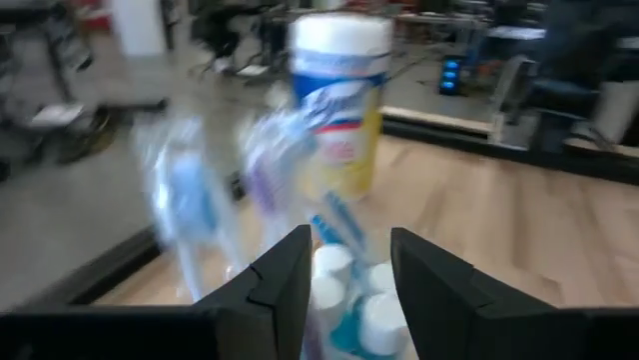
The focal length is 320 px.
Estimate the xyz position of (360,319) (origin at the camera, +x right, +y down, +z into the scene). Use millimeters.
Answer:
(20, 70, 165)

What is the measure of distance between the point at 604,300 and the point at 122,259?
44.6 cm

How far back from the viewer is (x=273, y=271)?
73 mm

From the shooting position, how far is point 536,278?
312mm

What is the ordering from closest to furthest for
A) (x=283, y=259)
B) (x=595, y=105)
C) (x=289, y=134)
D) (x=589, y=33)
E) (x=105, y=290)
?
(x=283, y=259) < (x=289, y=134) < (x=105, y=290) < (x=589, y=33) < (x=595, y=105)

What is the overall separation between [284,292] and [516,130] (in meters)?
0.652

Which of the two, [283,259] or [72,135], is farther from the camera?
[72,135]

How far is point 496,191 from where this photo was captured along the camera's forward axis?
0.451 meters

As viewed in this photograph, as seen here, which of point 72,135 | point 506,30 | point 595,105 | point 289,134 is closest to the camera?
point 289,134

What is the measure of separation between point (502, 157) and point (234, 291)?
578 mm

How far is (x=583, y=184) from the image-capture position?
18.61 inches

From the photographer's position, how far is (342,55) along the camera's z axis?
32.5 cm

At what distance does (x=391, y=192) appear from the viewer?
443 millimetres

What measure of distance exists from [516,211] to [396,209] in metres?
0.154

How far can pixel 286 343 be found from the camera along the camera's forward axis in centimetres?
6.9

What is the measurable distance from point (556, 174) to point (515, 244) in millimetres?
224

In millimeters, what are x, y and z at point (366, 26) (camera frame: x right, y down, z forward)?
(45, -158, 327)

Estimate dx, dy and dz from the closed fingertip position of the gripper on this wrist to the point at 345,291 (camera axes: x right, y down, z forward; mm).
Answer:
(3, 39, 64)

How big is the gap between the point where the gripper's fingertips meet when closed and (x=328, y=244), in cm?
10.9

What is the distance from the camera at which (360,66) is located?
1.085 feet

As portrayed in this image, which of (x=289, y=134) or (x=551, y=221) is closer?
(x=289, y=134)

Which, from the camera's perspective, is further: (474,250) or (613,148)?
(613,148)

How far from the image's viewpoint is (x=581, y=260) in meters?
0.334

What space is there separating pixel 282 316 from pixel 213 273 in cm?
26.7

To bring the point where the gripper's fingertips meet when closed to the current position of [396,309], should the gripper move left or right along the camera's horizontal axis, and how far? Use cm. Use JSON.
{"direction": "right", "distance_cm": 2.8}

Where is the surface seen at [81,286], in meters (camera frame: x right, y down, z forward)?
(-0.206, 0.088, 0.274)

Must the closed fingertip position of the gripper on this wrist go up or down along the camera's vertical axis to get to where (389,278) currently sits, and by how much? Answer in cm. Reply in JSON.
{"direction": "down", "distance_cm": 3.4}
